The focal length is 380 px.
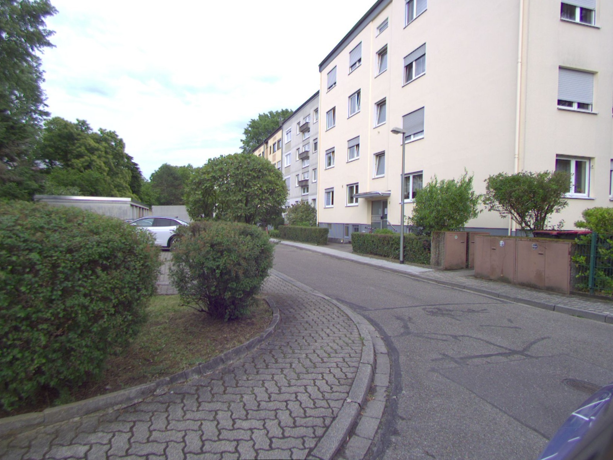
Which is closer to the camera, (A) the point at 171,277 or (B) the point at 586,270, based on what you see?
(A) the point at 171,277

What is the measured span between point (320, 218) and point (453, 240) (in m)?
17.8

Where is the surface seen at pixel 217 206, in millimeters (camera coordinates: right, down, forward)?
(-1766, -442, 7415)

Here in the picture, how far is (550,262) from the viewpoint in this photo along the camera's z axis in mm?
8546

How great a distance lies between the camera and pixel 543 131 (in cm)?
1269

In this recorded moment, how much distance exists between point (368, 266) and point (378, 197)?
854 cm

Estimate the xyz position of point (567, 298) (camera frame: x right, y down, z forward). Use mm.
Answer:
(5000, 1258, 7729)

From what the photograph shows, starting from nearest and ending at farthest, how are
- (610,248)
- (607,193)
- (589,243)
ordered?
(589,243) → (610,248) → (607,193)

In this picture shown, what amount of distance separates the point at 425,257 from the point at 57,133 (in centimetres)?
4926

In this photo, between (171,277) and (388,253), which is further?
(388,253)

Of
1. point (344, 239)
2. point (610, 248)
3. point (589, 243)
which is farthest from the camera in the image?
point (344, 239)

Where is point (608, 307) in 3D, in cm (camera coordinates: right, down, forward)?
(519, 129, 699)

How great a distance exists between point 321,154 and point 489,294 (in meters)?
21.9

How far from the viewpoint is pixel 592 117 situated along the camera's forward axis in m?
13.4

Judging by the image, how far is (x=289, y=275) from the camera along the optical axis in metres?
10.4

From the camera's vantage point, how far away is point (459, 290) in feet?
28.7

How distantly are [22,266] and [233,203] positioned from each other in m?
4.04

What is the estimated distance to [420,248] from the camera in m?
12.8

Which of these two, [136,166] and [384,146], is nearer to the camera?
[384,146]

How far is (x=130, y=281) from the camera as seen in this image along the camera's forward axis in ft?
29.7

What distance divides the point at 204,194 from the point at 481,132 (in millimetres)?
11382

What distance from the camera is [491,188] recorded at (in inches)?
410

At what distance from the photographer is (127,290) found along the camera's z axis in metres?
7.60
